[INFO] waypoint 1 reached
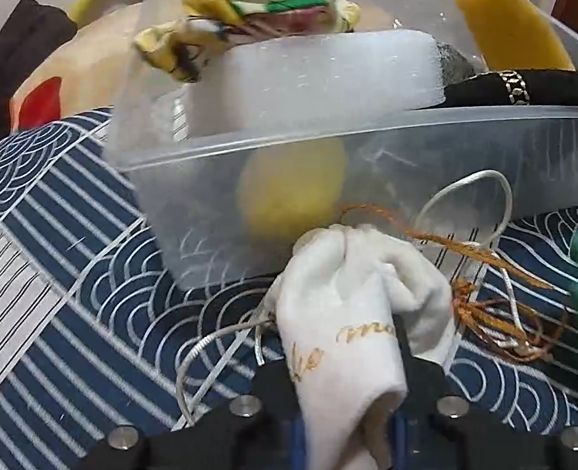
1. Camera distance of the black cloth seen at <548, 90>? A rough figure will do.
126mm
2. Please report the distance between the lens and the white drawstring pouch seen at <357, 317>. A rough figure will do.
98mm
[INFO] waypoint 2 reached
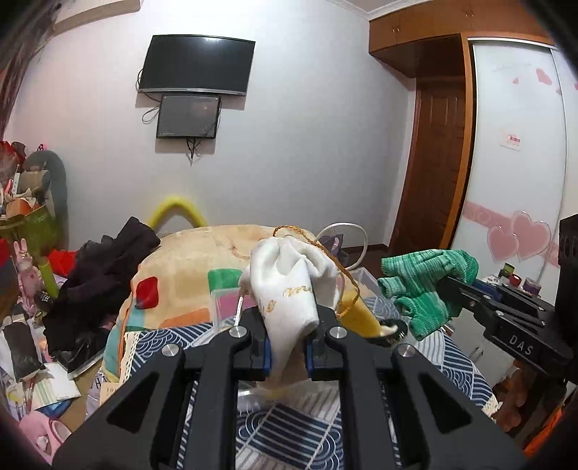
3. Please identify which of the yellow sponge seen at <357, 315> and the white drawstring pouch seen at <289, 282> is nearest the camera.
the white drawstring pouch
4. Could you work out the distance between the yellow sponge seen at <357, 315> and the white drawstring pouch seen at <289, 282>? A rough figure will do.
193mm
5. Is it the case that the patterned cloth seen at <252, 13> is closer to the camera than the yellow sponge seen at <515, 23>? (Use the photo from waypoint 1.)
yes
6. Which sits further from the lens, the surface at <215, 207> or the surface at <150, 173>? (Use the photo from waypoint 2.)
the surface at <215, 207>
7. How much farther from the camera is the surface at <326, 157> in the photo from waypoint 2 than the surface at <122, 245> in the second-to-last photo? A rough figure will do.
1542mm
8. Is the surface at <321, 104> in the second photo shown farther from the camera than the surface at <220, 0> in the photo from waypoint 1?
yes
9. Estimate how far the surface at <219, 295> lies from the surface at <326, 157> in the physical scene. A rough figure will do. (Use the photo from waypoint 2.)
1637mm
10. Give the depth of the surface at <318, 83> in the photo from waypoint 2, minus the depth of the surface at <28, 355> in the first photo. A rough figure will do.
1301mm
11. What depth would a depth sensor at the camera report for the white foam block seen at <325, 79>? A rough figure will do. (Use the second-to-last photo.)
116mm
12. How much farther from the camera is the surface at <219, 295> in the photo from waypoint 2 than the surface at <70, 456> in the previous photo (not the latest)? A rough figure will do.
174mm
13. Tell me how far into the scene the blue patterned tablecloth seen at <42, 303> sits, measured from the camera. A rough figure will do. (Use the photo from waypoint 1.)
151mm
